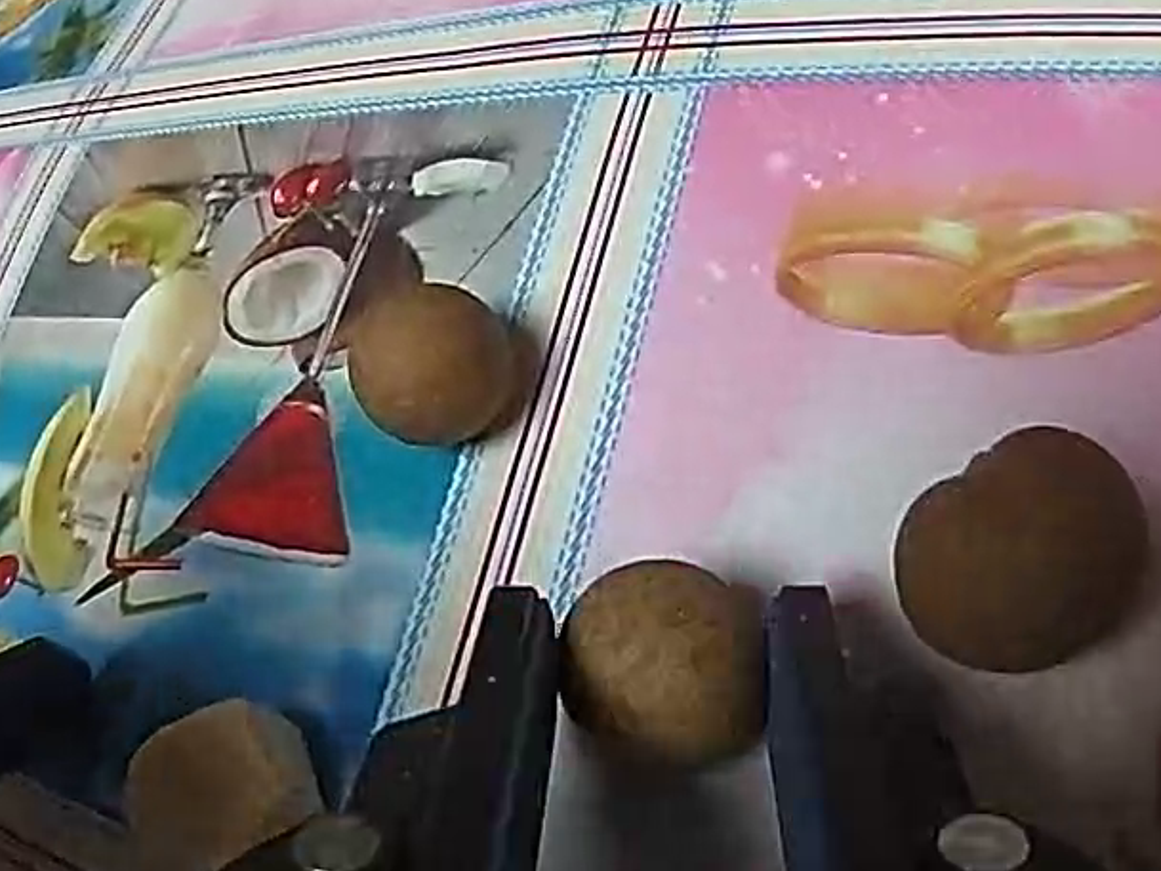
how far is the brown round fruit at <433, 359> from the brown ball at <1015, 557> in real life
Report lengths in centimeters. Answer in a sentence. The brown ball at <1015, 557> and the brown round fruit at <433, 359> are 7.3 cm apart.
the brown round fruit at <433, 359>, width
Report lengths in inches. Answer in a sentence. A gripper closing on the brown round fruit at <433, 359> needs an opening of about 0.9 in.
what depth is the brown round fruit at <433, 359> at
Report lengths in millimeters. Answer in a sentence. From the viewpoint of this photo, the brown round fruit at <433, 359> is 142 mm away.
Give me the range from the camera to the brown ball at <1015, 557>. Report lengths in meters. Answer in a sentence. The estimated depth of the brown ball at <1015, 557> from the camera is 0.104 m.
